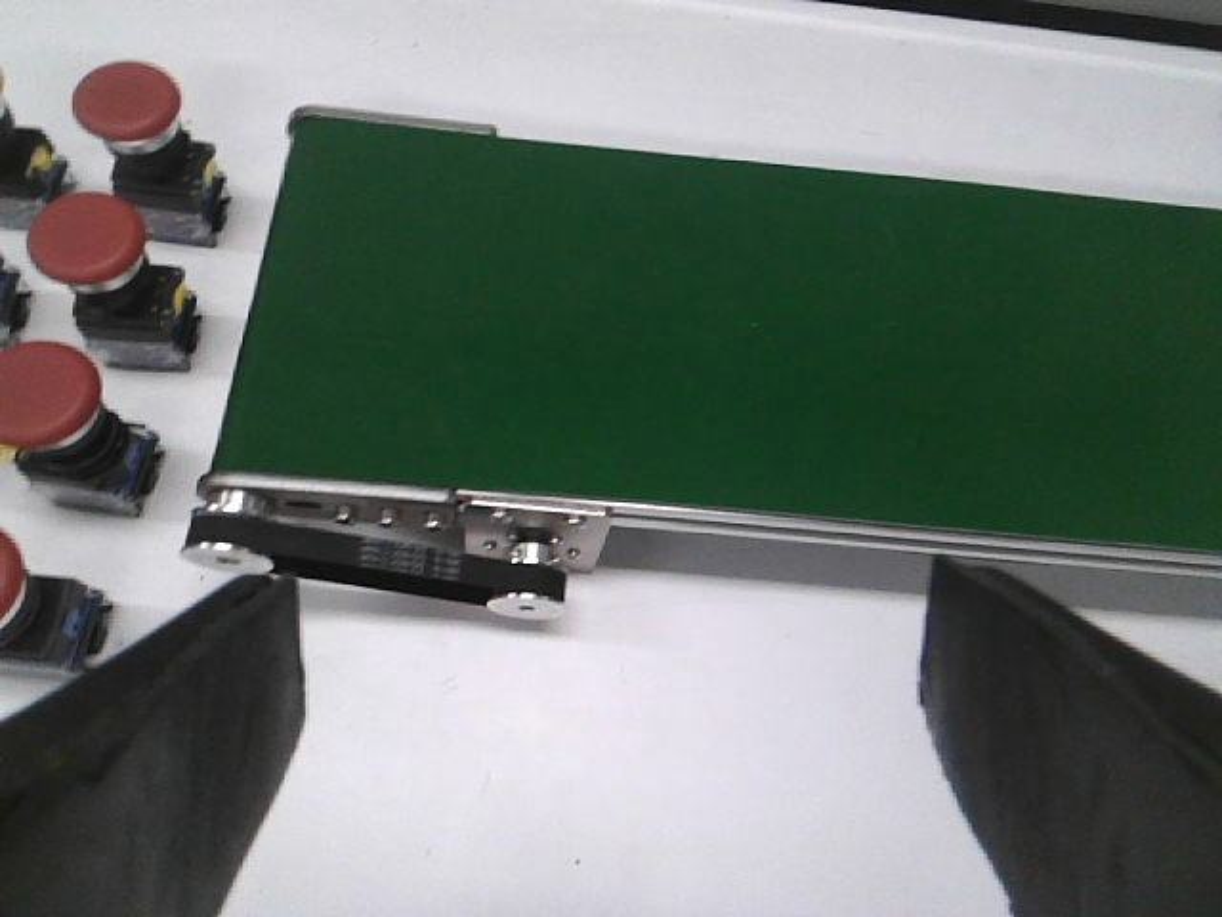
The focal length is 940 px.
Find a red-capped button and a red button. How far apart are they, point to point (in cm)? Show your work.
Red-capped button: at (48, 381), depth ≈ 30.1 cm
Red button: at (86, 237), depth ≈ 32.5 cm
Offset in the image plane ≈ 5.0 cm
Depth offset = 32.5 - 30.1 = 2.4 cm
Distance = √(offset in the image plane² + depth offset²) = √(5.0² + 2.4²) = 5.5 cm
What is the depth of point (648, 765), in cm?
34.2
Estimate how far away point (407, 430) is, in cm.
31.1
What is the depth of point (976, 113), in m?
0.497
